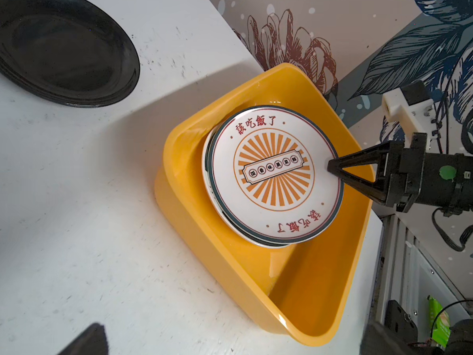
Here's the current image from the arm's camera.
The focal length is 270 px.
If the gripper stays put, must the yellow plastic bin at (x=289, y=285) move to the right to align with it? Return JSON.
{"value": false}

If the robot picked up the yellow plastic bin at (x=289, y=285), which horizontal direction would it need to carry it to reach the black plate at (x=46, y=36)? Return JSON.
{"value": "left"}

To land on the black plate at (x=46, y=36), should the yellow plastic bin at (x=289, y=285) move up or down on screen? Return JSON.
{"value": "up"}

